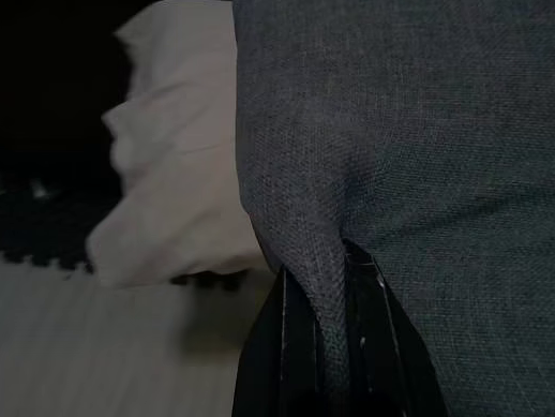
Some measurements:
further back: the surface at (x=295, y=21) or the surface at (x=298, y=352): The surface at (x=295, y=21)
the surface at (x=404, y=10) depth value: 14 cm
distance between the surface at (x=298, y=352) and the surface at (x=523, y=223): 7 cm
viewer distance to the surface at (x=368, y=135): 12 cm
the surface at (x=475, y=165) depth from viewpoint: 12 cm
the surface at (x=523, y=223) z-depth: 11 cm
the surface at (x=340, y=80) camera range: 13 cm
